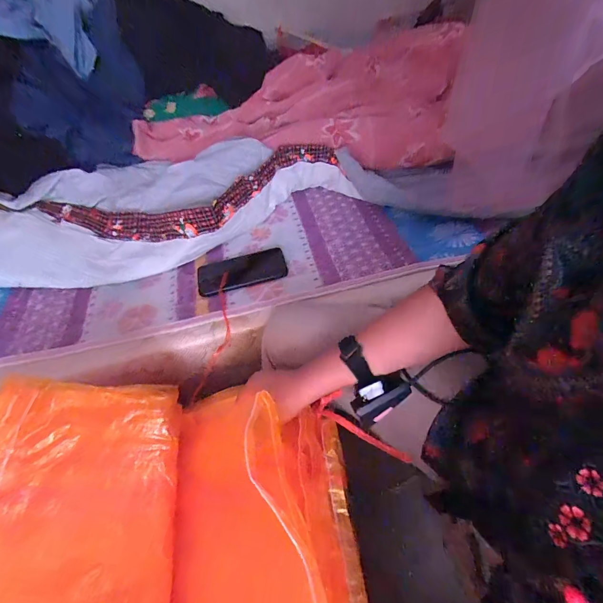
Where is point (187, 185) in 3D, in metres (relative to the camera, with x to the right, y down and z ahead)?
(-0.220, -0.226, 0.645)

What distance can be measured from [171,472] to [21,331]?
413 millimetres

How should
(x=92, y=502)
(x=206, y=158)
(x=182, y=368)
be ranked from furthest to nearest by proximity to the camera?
(x=206, y=158) → (x=182, y=368) → (x=92, y=502)

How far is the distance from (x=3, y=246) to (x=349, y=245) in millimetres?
633

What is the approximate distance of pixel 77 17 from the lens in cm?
76.8

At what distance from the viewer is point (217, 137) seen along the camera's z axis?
2.506ft

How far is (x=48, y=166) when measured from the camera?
2.368 ft

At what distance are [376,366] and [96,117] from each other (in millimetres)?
867

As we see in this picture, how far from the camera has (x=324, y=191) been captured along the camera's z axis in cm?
69.3

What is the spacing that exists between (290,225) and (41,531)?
1.840 feet

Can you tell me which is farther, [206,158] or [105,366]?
[206,158]

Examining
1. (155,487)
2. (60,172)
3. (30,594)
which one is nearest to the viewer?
(30,594)

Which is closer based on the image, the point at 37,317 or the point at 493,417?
the point at 493,417

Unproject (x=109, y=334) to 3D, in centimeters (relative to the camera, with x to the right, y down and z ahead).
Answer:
(-32.4, 5.6, 56.0)

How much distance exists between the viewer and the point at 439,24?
63.6 cm

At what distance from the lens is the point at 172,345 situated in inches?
21.52

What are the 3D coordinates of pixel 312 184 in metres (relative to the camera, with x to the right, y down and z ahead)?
(0.023, -0.242, 0.688)

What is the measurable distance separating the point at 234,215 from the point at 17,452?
1.455 feet

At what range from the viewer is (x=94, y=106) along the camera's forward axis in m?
0.778

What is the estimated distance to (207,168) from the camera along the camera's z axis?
63.0 cm

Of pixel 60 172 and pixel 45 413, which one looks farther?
pixel 60 172

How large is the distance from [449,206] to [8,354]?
31.67 inches

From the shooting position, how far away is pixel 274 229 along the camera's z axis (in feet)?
2.181
